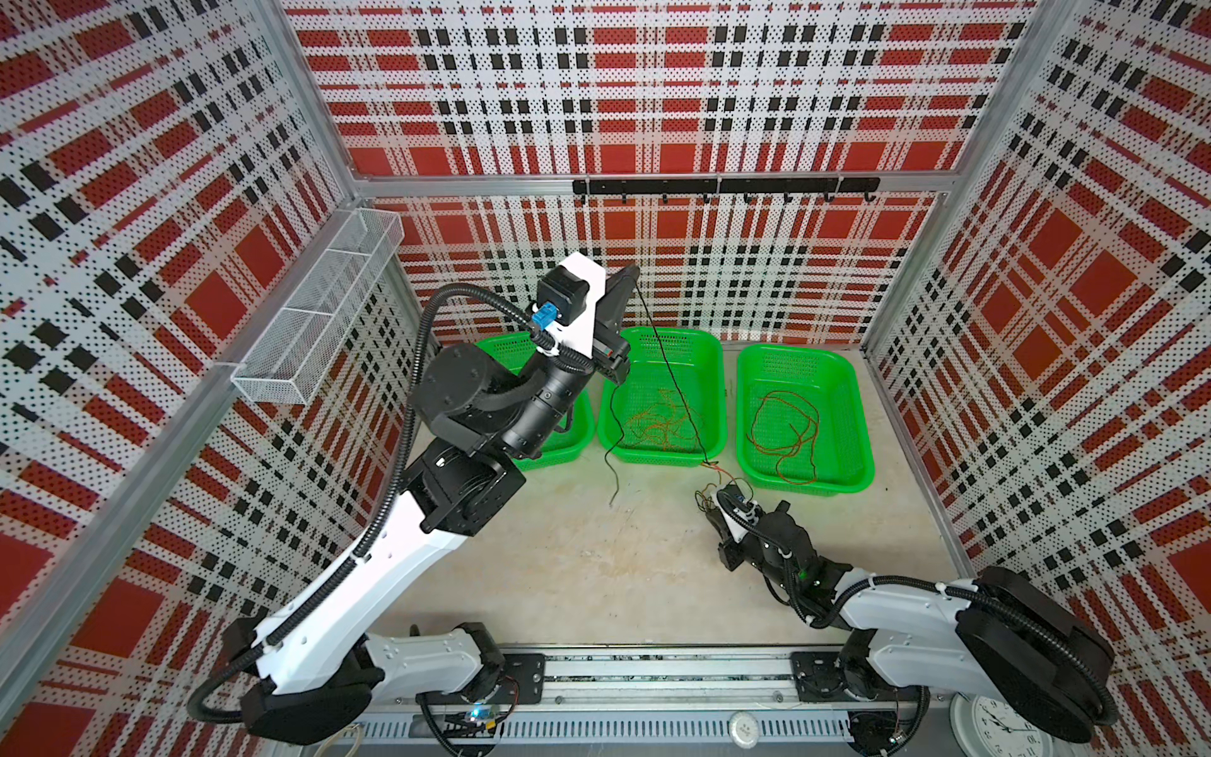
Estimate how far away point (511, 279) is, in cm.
111.6
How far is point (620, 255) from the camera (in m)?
1.075
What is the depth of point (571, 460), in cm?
101.8
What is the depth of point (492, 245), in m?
1.043
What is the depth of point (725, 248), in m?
1.063
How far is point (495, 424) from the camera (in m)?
0.362
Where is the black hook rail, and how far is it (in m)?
(625, 188), 0.897 m
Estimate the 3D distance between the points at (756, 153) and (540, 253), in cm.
50.2
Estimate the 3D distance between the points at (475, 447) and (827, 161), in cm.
88.1
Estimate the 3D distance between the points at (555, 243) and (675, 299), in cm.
33.6
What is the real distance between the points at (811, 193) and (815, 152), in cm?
8.7
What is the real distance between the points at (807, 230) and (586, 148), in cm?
50.6
